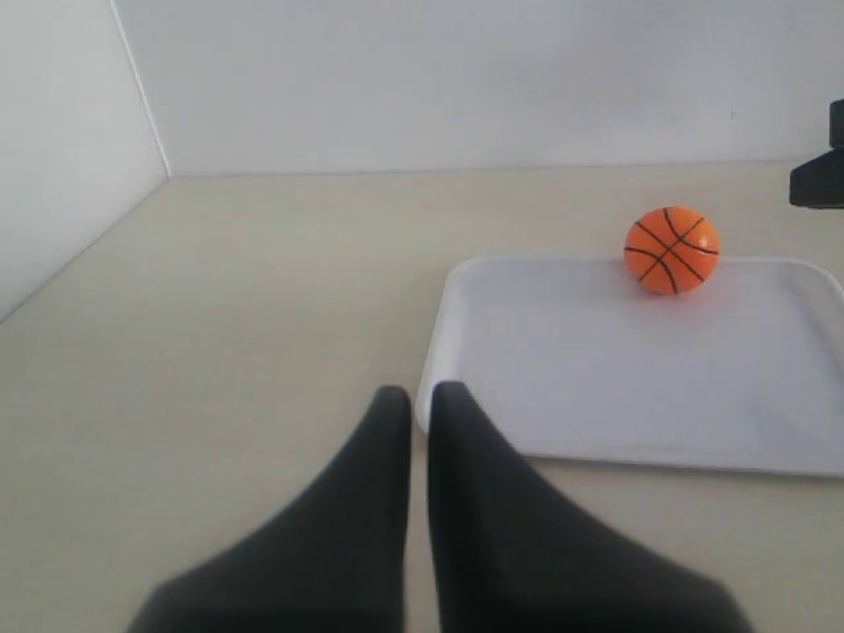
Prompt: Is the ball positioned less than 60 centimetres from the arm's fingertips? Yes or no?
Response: Yes

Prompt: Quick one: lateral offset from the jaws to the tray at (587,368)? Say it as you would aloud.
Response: Ten centimetres to the right

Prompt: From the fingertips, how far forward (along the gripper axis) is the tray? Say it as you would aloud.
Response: Twenty-five centimetres

